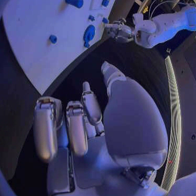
Prompt: Does pixel (151, 53) appear closer to the camera than pixel (47, 70) in this picture? (Y/N)
Response: N

Prompt: Straight-line distance, pixel (151, 53) to pixel (170, 90)?
Response: 86.8 cm

Prompt: From this vantage point, how far off is pixel (55, 53)?
Response: 16.6 cm

Prompt: Guess how far pixel (67, 71) is from the lens.
Response: 29.2 cm

Prompt: distance from camera to pixel (170, 90)?
Response: 108.8 cm

Prompt: Depth reading at pixel (56, 47)?
Response: 15.7 cm

Prompt: Compute the depth of pixel (156, 88) in camera coordinates.
Response: 95.6 cm

